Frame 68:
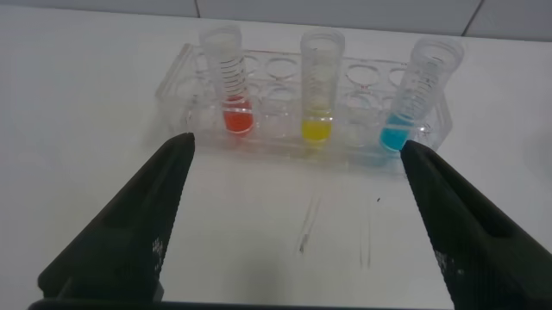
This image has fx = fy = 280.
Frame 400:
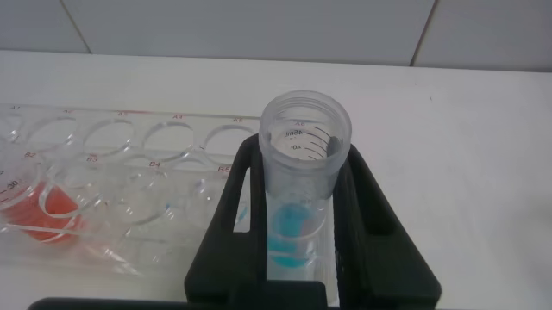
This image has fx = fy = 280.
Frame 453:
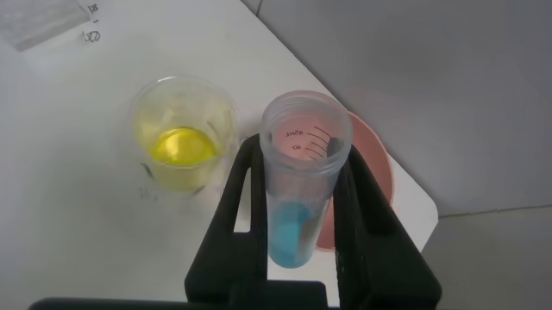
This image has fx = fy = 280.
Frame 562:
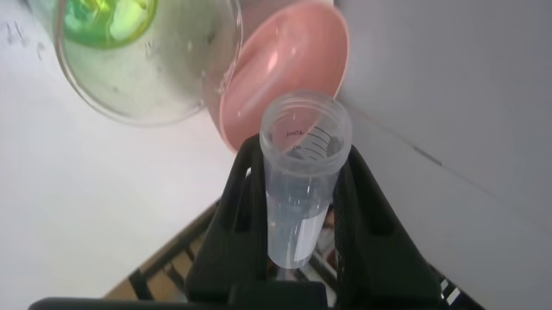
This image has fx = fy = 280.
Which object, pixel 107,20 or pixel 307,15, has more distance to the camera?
pixel 307,15
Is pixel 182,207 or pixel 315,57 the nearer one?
pixel 315,57
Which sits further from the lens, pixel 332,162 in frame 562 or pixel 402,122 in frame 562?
pixel 402,122 in frame 562
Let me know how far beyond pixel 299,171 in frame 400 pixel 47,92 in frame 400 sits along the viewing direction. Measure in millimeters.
211 millimeters
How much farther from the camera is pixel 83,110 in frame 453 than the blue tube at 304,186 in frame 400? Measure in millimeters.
191 millimeters
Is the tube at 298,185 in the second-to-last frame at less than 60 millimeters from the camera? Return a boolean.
false
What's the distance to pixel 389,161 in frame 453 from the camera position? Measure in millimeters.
301 millimeters
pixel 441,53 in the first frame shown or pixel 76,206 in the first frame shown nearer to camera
pixel 441,53 in the first frame shown
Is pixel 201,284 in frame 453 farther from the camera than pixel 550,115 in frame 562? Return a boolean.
false
